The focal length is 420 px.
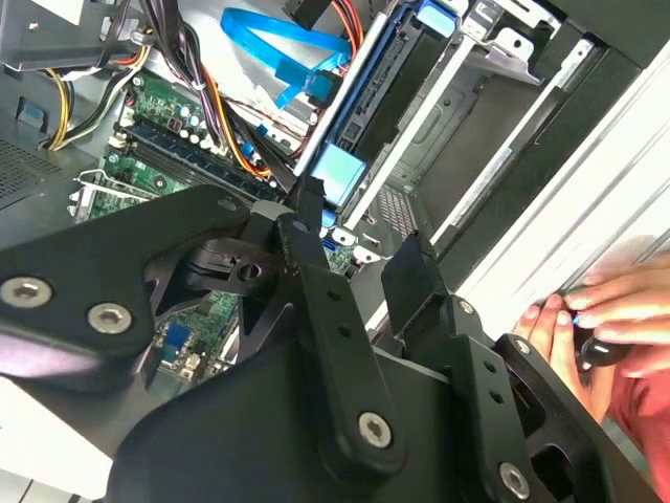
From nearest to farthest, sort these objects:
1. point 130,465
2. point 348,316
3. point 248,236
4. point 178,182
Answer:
point 130,465
point 348,316
point 248,236
point 178,182

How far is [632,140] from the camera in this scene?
349mm

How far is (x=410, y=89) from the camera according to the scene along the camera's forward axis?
196mm

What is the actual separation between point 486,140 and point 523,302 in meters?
0.234

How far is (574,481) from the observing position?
3.38 inches

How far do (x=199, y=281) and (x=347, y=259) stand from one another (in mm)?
296

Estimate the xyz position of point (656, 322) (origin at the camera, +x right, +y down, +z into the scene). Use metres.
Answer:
(0.280, 0.063, 0.354)

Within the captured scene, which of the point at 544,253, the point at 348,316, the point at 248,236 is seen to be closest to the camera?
the point at 348,316

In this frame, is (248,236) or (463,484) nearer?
(463,484)

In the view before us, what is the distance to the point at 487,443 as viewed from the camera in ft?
0.228

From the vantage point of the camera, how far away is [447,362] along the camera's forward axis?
0.097 meters

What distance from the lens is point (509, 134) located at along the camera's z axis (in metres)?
0.192

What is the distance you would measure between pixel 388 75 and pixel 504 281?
29.2cm

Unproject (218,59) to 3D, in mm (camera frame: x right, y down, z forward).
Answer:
(-93, -155, 336)

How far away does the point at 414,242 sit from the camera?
5.83 inches

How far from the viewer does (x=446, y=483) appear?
0.219 feet

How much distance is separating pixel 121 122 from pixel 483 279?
1.168 ft

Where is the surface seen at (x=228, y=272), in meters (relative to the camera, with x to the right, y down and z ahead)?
(-0.026, 0.006, 0.102)

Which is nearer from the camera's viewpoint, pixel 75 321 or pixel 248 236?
pixel 75 321

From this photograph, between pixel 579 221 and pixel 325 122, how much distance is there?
295mm

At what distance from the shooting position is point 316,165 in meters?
0.211

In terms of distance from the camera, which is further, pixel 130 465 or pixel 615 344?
pixel 615 344

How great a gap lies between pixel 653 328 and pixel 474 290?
5.96 inches
